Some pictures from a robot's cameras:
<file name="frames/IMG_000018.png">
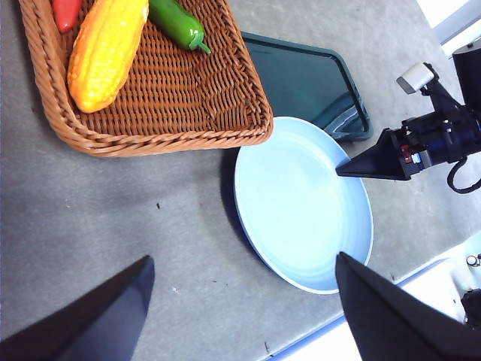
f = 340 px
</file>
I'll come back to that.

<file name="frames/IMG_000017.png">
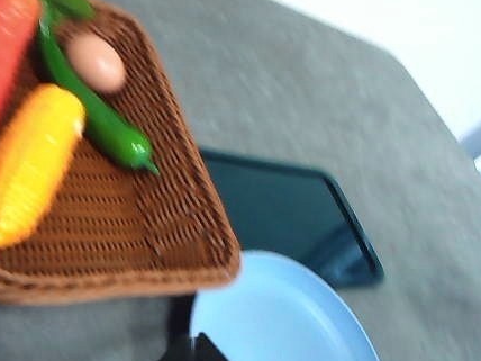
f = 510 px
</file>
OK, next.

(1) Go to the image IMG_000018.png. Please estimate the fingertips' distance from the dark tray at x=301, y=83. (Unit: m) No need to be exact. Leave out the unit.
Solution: 0.42
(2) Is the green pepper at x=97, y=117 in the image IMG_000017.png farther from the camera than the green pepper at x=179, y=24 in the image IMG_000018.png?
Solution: Yes
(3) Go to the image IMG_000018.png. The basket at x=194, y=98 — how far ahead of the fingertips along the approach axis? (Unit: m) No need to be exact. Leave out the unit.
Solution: 0.26
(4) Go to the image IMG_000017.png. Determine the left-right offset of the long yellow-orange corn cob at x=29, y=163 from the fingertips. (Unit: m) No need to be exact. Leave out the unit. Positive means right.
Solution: -0.10
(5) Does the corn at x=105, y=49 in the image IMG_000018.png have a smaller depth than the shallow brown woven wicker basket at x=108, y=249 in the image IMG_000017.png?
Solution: Yes
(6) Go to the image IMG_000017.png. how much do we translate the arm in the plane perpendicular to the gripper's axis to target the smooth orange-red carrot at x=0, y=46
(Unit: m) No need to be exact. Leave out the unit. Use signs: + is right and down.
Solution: (-0.14, -0.06)
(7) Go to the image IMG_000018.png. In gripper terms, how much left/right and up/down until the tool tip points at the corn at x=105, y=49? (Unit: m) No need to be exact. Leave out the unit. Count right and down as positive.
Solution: (-0.11, -0.07)
